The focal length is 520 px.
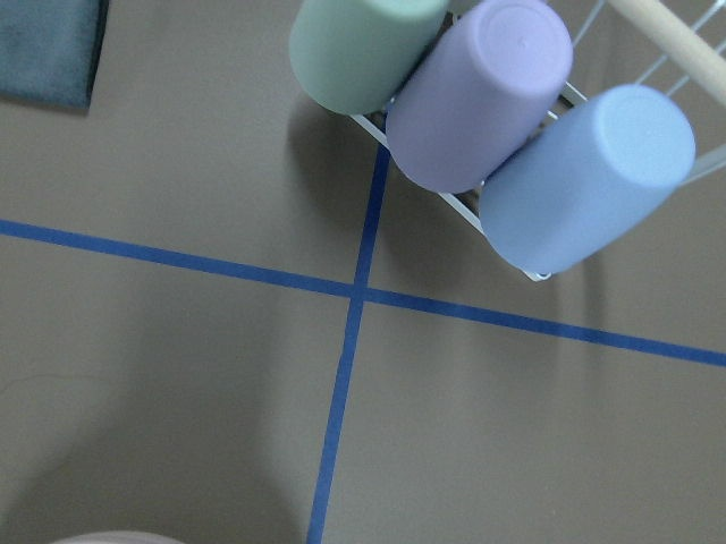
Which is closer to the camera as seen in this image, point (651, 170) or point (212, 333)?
point (651, 170)

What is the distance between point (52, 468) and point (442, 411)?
0.874ft

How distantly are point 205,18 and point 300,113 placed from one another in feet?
0.33

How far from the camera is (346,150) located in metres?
0.39

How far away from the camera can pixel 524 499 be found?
0.37 metres

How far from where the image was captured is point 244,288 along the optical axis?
37.2 centimetres

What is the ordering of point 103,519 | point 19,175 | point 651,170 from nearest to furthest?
point 651,170 < point 103,519 < point 19,175

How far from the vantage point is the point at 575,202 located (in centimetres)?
26.0

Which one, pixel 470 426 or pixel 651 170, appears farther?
pixel 470 426

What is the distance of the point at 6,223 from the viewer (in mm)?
364

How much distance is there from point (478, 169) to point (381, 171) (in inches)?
4.13

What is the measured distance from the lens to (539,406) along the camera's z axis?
1.243 feet

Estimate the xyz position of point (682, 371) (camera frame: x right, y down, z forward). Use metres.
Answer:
(0.237, 0.075, 0.390)

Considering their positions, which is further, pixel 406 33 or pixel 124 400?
pixel 124 400

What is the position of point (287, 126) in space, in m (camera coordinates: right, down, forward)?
(-0.057, -0.107, 0.389)

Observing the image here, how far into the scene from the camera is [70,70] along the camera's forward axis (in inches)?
14.48

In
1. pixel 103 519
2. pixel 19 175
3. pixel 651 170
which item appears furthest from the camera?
pixel 19 175

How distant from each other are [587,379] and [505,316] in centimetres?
7.5

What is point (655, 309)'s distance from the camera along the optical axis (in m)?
0.39

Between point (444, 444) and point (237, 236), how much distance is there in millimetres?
209

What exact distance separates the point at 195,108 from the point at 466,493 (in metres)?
0.34

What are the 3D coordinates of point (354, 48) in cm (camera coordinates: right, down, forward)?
(-0.5, -11.2, 26.5)

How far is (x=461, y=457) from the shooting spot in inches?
14.58
